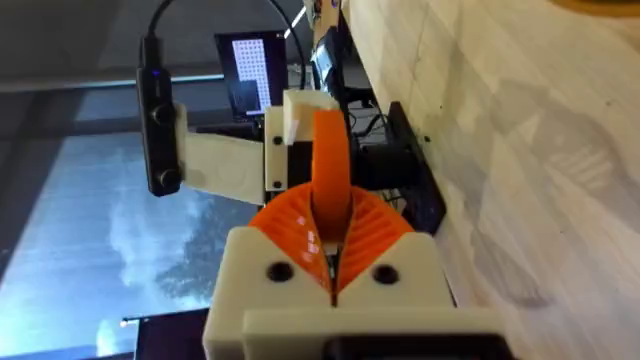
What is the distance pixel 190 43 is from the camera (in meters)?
2.582

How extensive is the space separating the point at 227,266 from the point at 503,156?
0.831 feet

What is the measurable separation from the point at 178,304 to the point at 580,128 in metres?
2.161

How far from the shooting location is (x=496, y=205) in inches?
12.47

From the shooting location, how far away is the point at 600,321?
22.2cm

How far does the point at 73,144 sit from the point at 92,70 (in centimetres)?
53.1

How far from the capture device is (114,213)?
2.197 metres

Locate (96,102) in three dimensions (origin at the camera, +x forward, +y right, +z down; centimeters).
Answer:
(251.3, -156.8, -49.9)

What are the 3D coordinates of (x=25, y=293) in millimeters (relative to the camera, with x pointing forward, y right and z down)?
(1979, -1620, 644)

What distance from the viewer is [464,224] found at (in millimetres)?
377

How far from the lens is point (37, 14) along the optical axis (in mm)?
2206

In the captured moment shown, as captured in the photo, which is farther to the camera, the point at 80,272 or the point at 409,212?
the point at 80,272

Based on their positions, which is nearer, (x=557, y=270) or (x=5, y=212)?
(x=557, y=270)

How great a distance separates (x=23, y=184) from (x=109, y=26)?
1113mm

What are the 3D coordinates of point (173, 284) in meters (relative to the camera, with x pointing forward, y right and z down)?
(2.054, -0.848, 0.616)

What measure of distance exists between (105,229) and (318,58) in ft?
6.020

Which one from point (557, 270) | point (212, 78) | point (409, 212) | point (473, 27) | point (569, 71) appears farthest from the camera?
point (212, 78)

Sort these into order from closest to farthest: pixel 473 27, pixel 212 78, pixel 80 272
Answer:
pixel 473 27 < pixel 80 272 < pixel 212 78

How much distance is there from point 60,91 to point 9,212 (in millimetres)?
884

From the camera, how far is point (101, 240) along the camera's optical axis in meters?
2.123

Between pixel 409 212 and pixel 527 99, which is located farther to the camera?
pixel 409 212

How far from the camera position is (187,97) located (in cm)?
259.0

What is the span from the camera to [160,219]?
2.205 m
